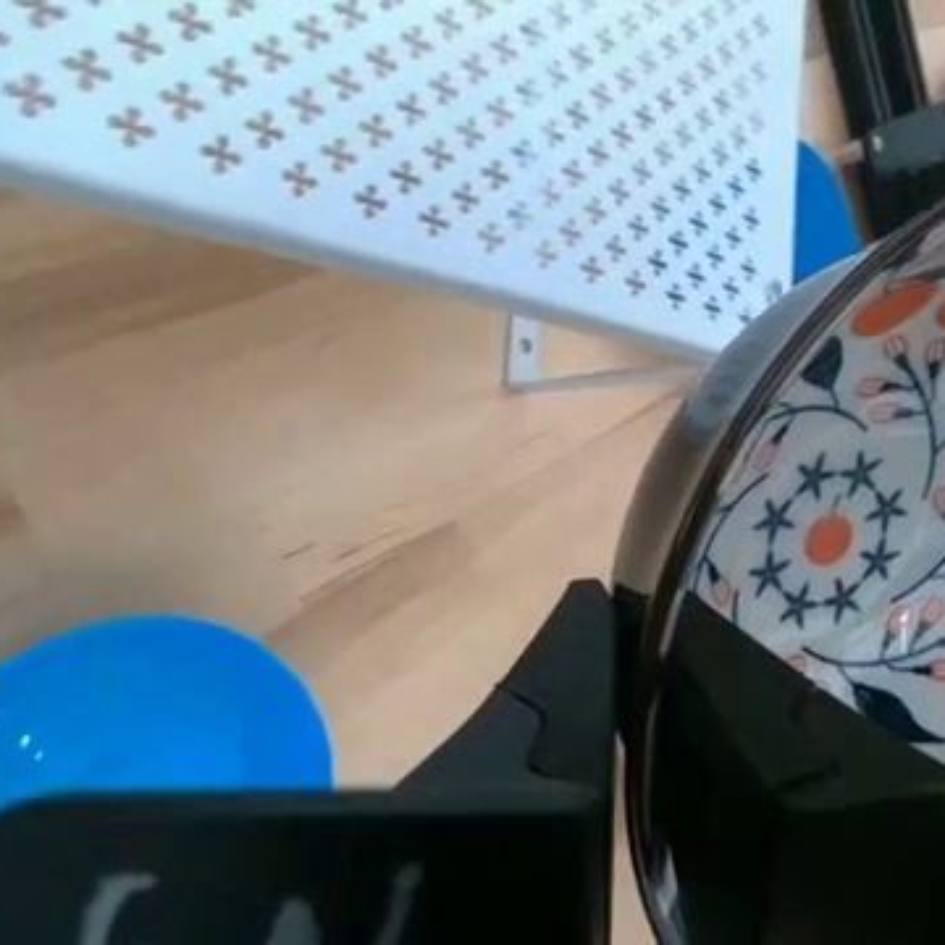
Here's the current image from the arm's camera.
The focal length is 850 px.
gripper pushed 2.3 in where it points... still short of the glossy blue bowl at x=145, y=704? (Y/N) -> Y
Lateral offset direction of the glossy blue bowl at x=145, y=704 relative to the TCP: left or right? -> left
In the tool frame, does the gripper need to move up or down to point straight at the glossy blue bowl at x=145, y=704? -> down
